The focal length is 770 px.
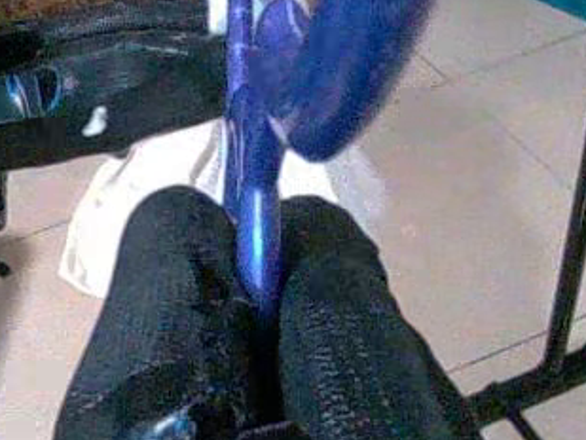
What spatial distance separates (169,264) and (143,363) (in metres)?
0.013

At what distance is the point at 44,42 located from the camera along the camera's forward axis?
6.00 inches

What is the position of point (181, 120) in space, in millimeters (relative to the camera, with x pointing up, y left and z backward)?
(21, 24, -159)

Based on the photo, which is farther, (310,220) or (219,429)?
(310,220)

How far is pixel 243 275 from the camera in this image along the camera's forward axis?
7.7 cm

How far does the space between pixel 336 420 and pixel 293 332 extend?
10mm

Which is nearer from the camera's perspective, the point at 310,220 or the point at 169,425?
the point at 169,425

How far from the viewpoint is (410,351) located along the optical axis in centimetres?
7.0

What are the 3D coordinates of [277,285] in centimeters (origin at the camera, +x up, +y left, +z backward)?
(-0.7, 0.2, -7.8)

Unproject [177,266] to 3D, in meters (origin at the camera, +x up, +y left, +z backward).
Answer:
(-0.004, 0.011, -0.073)

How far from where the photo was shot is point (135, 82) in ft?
0.491

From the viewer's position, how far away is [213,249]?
7.7 centimetres

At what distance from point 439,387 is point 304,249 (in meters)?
0.020

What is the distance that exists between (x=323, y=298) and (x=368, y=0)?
0.098 ft

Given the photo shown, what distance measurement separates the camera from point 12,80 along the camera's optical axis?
0.147 metres

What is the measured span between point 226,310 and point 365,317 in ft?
0.041

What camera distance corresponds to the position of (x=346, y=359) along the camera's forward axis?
6.7 centimetres

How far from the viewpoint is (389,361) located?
67 millimetres

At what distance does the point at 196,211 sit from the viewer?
0.268ft
